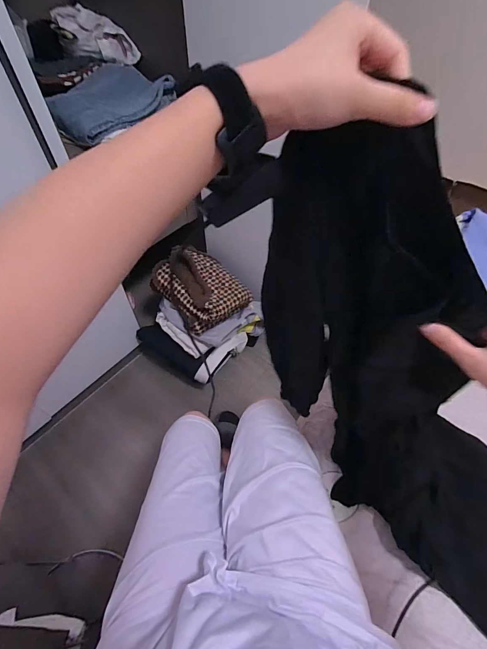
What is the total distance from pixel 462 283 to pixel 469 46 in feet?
5.26

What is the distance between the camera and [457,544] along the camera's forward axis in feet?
1.76

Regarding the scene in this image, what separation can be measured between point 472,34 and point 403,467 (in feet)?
5.49

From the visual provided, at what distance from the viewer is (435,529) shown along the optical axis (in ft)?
1.76

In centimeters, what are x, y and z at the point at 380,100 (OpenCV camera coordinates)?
(9.1, -14.9, 21.5)

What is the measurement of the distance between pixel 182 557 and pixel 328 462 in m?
0.31

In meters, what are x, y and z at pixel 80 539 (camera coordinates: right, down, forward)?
(-0.490, 0.646, 0.968)

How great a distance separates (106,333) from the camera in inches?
44.38

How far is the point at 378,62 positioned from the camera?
22.7 cm

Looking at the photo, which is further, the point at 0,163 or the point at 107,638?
the point at 0,163

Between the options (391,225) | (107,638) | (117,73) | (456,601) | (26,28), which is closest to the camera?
(391,225)

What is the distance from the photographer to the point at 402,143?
0.813ft

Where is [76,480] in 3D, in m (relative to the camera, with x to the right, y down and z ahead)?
(-0.537, 0.499, 1.029)

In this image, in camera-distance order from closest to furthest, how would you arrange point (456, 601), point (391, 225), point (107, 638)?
point (391, 225) < point (107, 638) < point (456, 601)

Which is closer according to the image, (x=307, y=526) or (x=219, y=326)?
(x=307, y=526)

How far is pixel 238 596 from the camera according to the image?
424mm

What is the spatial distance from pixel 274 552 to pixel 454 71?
1846 mm

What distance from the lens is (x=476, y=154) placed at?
1.45m

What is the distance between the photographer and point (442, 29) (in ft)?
4.47

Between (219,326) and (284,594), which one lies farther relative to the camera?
(219,326)

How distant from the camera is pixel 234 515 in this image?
519mm

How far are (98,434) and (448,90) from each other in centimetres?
196.3

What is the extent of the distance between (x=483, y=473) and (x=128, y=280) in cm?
124.2
